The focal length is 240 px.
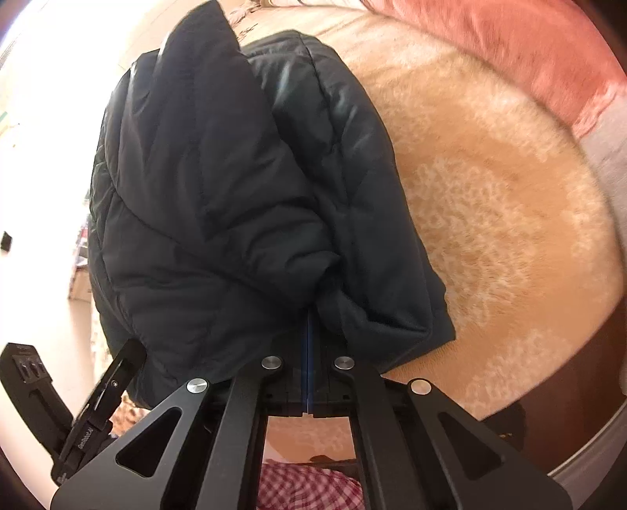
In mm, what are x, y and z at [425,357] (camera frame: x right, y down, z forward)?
(65, 61, 119)

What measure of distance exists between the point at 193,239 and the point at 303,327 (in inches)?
2.61

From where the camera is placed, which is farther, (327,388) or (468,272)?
(468,272)

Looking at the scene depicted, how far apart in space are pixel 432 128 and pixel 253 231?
14.5 centimetres

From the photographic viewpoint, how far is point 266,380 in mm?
72

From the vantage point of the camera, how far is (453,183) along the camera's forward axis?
0.417 feet

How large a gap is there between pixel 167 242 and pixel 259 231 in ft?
0.17

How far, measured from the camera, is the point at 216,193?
9.8cm

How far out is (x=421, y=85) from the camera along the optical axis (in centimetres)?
15.8

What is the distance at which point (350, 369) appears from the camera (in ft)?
0.25

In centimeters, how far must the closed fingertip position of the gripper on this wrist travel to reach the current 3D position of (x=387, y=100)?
18.0

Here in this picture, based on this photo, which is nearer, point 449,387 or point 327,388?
point 327,388

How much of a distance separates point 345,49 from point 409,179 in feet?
0.74

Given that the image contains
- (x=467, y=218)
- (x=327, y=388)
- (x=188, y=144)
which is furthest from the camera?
(x=467, y=218)

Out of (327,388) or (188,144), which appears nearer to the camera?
(327,388)

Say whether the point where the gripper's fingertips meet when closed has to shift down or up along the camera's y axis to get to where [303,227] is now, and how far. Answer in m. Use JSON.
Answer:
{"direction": "up", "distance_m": 0.047}

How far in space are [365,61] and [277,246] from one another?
0.778ft

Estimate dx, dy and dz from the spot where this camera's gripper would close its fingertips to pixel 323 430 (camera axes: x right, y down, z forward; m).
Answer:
(0.006, 0.088, 0.004)

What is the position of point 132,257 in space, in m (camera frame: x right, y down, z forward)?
(-0.100, 0.003, 0.106)

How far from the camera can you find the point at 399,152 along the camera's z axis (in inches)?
6.01

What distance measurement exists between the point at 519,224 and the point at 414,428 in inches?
4.79

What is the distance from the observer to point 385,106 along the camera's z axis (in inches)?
6.61

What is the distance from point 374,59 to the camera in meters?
0.19

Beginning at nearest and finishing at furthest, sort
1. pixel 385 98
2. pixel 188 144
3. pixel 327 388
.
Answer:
pixel 327 388 < pixel 188 144 < pixel 385 98

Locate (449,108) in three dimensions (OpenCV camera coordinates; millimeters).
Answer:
(106, -111, 141)

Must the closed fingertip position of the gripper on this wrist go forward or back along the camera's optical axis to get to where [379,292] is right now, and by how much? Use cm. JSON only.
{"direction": "back", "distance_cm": 3.2}

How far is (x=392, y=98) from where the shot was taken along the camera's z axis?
16.7 cm
